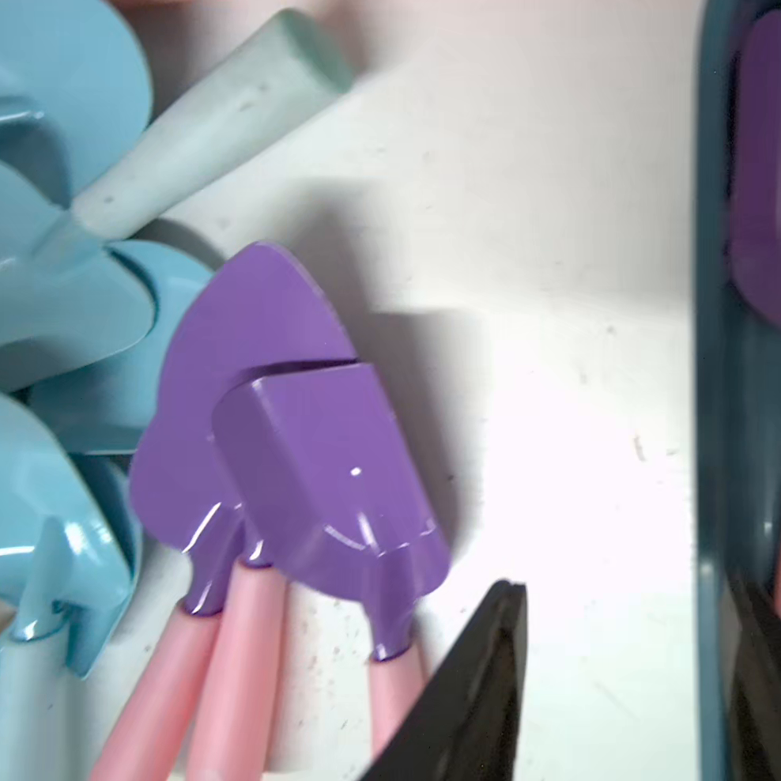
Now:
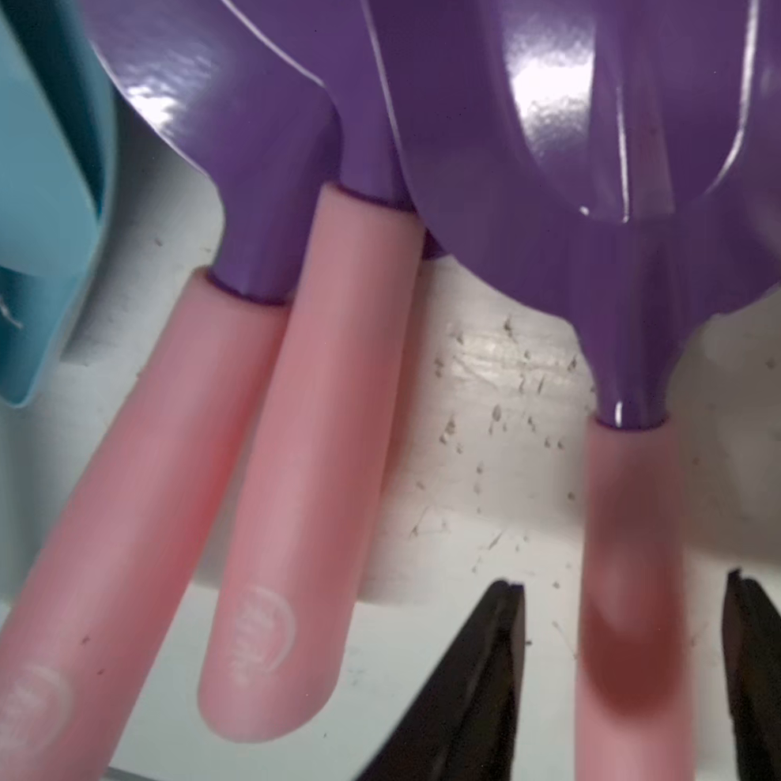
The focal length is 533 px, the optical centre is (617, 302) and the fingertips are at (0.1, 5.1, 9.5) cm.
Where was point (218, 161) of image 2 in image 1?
[190, 551]
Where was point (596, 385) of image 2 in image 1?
[371, 637]
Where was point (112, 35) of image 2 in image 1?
[142, 506]
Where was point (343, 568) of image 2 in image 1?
[252, 756]
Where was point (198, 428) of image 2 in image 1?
[177, 686]
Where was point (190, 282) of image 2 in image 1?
[174, 610]
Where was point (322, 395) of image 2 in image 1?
[236, 663]
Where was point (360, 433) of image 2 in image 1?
[257, 678]
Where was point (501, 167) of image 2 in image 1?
[318, 542]
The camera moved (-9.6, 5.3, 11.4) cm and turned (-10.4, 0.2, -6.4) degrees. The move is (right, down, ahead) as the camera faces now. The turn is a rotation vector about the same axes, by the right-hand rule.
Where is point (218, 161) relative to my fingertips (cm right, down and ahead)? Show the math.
Match in image 1: (190, 551)
Lens distortion: small, but non-square pixels can throw off triangulation
Depth ≈ 9.0 cm
Right of the camera ≈ -6.8 cm
Down from the camera ≈ -2.2 cm
Offset = (right, down, depth) − fingertips = (-6.8, -2.2, 9.0) − (0.1, 5.1, 9.5) = (-6.9, -7.3, -0.5) cm
Would the fingertips close on that exact spot? no
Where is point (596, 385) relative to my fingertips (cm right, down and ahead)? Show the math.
Match in image 1: (371, 637)
Lens distortion: small
Corrected for the turn = (371, 637) rotated by (10.4, -0.2, 6.4) degrees = (362, 489)
Disparity in x = 362 − 596 = -234 px
Pixels from centre = 362 − 617 = -255 px
Depth = (focal length × move right − pixels from centre × move ahead) ÷ disparity = (533 × (-9.6) − (-255) × 11.4) ÷ (-234) = (-5116.8 − (-2907)) ÷ (-234) = -2209.8 ÷ (-234) = 9.4 cm
Right of the camera = (x − centre x) × depth ÷ focal length = (596 − 617) × 9.4 ÷ 533 = -0.4 cm
Down from the camera = (y − centre y) × depth ÷ focal length = (385 − 302) × 9.4 ÷ 533 = 1.5 cm
Offset = (right, down, depth) − fingertips = (-0.4, 1.5, 9.4) − (0.1, 5.1, 9.5) = (-0.5, -3.6, -0.1) cm
Would the fingertips close on that exact spot? no
